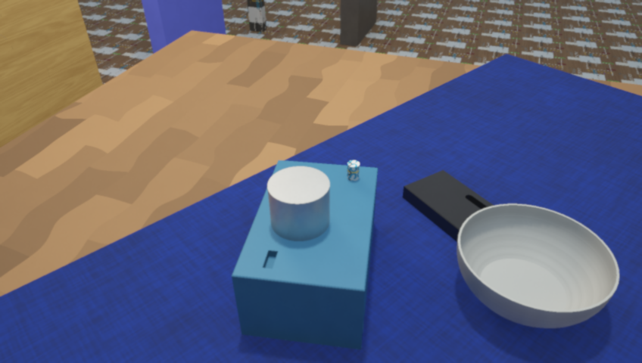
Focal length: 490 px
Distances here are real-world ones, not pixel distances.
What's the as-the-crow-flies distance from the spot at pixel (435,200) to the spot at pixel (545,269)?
8 centimeters
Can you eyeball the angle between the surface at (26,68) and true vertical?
0 deg
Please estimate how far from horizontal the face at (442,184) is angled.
0 deg
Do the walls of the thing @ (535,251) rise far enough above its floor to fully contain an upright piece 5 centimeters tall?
No
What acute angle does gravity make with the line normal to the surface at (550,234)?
65 deg
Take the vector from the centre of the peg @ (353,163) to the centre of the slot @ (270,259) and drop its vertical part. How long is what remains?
8 centimeters
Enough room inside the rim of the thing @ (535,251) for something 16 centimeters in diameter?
No
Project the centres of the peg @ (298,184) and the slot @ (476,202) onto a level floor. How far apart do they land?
13 centimeters
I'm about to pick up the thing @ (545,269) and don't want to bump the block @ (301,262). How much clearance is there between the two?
5 centimeters
